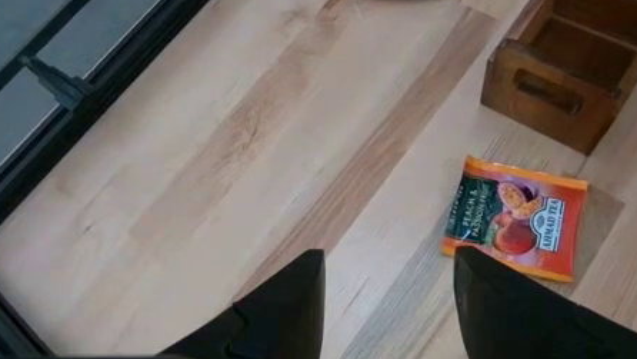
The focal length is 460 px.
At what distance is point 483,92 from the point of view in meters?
0.299

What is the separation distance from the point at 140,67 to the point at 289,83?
12.7 centimetres

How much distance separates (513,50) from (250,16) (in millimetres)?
222

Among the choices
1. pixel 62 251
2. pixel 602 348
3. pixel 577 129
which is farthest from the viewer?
pixel 62 251

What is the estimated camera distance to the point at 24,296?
33.1 centimetres

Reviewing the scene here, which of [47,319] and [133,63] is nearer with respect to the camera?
[47,319]

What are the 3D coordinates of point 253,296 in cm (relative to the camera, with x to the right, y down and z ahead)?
(-1.1, 2.0, 8.0)

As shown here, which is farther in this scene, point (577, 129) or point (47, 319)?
point (47, 319)

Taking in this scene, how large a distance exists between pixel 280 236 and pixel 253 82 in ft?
0.414

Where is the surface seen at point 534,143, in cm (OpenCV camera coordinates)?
(14.0, -2.3, 29.1)

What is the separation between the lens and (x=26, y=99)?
37.1 centimetres

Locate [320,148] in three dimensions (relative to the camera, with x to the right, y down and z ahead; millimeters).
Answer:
(2, -22, 325)

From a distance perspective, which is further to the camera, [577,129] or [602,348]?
[577,129]

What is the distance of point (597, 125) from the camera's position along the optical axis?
25.5 cm

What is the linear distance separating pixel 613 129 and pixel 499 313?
264 mm

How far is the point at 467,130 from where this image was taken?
0.305 metres

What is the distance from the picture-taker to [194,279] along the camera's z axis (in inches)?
12.14

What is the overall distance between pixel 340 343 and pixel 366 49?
0.692ft

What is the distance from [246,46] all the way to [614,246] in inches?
11.66

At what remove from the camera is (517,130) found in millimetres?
297

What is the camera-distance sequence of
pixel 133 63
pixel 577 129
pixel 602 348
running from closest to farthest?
pixel 602 348 < pixel 577 129 < pixel 133 63

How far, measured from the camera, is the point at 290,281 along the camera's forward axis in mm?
87

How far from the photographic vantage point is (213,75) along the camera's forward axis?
14.62 inches
